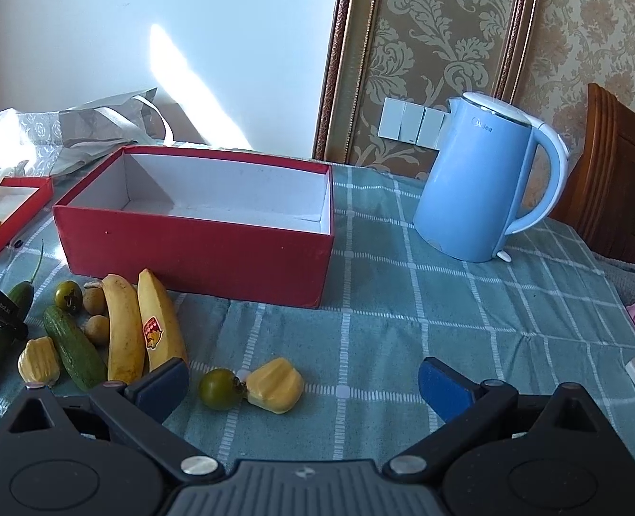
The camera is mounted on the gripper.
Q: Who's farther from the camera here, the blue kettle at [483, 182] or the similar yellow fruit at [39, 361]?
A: The blue kettle.
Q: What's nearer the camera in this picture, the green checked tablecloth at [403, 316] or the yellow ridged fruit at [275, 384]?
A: The yellow ridged fruit.
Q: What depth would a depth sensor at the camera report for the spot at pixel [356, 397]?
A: 303 mm.
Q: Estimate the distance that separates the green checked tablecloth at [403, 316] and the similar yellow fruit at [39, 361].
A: 381 mm.
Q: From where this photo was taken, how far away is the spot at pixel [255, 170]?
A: 474 mm.
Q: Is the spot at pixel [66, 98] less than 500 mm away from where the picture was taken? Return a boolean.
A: False
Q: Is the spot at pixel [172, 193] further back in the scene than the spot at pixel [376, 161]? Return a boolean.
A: False
